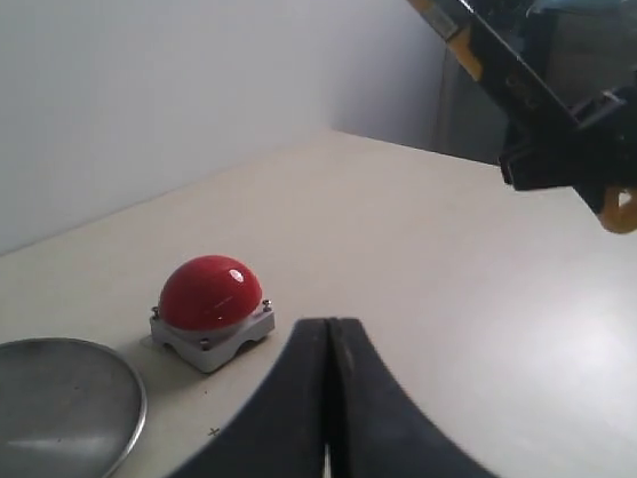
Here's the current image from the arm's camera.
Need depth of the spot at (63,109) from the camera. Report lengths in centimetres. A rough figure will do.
67
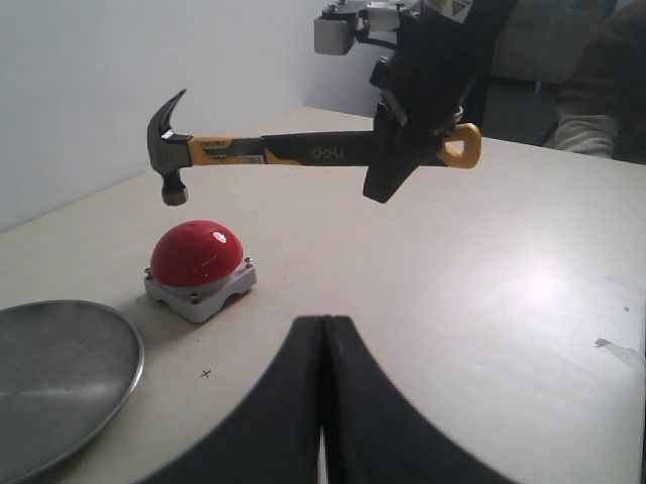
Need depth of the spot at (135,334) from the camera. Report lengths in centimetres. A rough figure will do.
44
